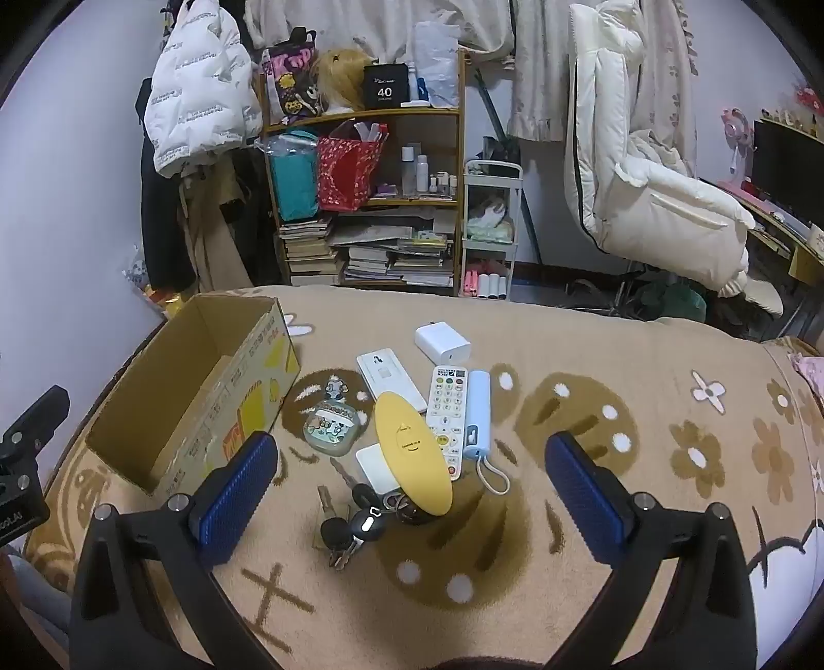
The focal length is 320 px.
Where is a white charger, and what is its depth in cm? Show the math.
Pixel: (442, 342)
Opposite edges: (424, 325), (461, 363)
Span in the image = √((461 - 424)² + (363 - 325)²) = 53 px
Physical span ≈ 7.2 cm
Distance from the camera = focal length · physical span / span in the image = 320 · 7.2 / 53 = 43.5 cm
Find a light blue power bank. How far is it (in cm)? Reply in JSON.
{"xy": [476, 415], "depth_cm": 32.1}
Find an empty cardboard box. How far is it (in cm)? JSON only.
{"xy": [154, 454], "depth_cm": 26.8}
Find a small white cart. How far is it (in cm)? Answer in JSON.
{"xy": [490, 232], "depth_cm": 101.8}
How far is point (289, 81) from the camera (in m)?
0.701
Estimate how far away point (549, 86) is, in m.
0.754
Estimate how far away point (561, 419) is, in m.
0.328
